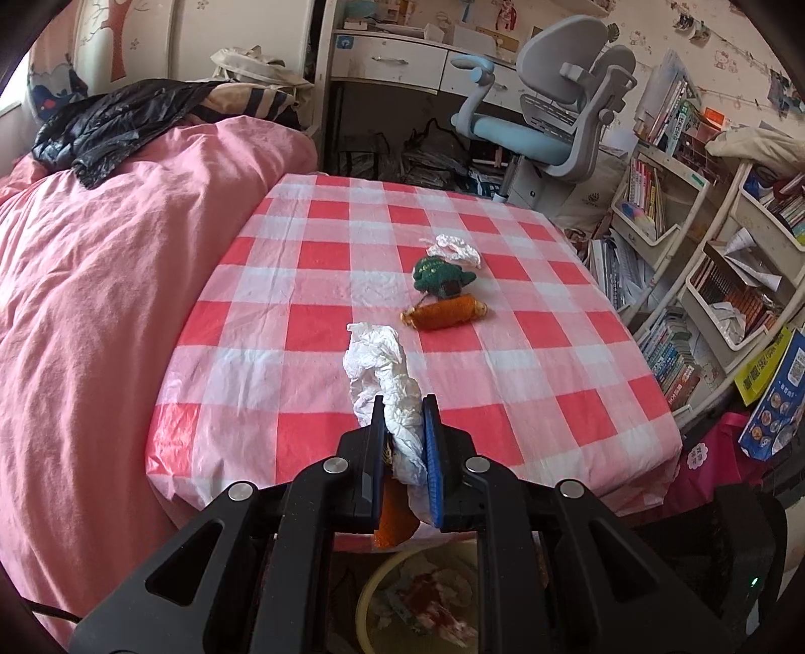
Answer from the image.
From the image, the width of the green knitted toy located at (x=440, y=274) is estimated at 54mm.
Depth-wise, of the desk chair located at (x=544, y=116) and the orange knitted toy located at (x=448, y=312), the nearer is the orange knitted toy.
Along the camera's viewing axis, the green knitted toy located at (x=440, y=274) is 288mm out.
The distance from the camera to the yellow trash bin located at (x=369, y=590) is 237mm.
